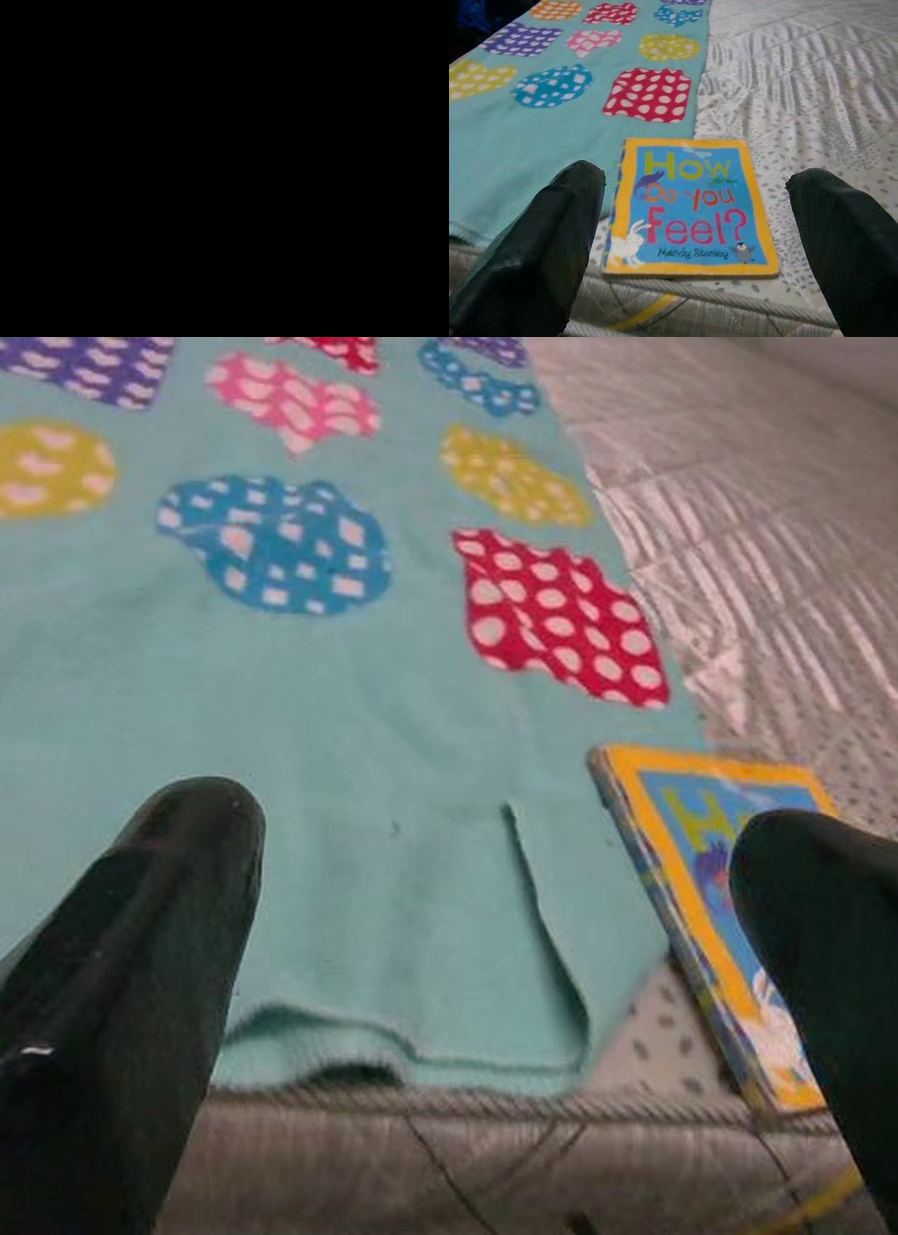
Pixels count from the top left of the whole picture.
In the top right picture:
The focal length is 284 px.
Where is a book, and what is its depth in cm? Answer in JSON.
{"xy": [690, 205], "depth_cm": 32.2}
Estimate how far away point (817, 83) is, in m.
0.500
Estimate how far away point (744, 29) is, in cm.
67.3
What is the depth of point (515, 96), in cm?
47.6
